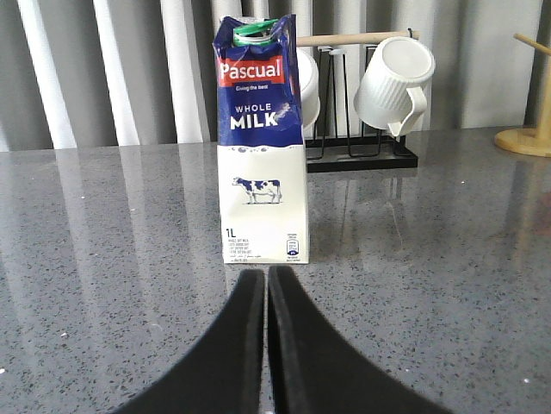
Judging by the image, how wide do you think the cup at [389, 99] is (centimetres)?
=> ~8.1 centimetres
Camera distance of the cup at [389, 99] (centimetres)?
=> ~53.0 centimetres
